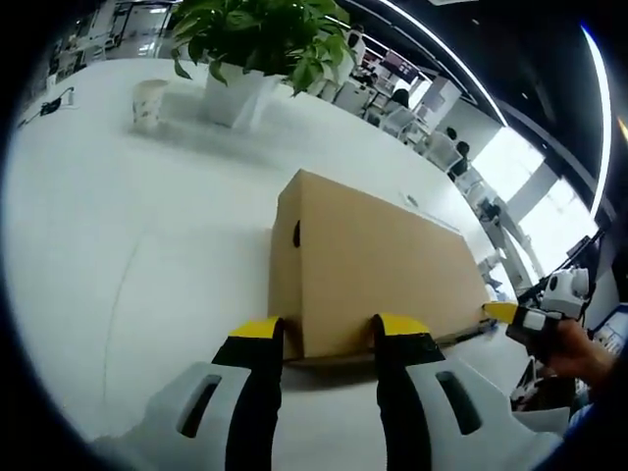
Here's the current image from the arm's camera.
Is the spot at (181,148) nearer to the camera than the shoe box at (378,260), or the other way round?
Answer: shoe box at (378,260)
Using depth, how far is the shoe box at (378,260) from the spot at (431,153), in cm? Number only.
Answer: 336
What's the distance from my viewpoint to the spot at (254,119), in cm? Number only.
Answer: 38
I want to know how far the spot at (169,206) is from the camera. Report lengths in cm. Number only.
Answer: 19
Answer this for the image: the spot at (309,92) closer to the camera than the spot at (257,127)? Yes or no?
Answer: no
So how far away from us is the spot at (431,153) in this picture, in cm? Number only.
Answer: 281
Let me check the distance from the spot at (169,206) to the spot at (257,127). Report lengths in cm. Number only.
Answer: 28
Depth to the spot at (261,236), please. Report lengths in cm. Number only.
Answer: 23
